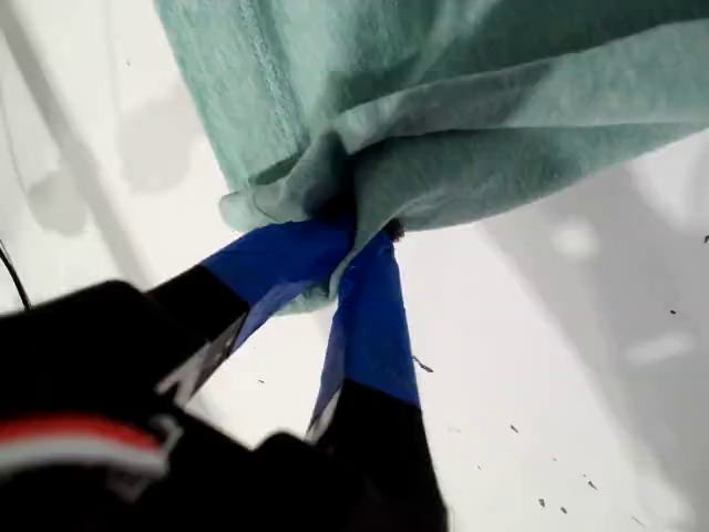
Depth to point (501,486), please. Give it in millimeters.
272 mm

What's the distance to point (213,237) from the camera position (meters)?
0.298 m

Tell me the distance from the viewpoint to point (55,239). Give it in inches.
15.3 in

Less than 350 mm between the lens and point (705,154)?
yes

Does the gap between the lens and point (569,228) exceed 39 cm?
no

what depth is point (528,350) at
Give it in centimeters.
22.7 cm

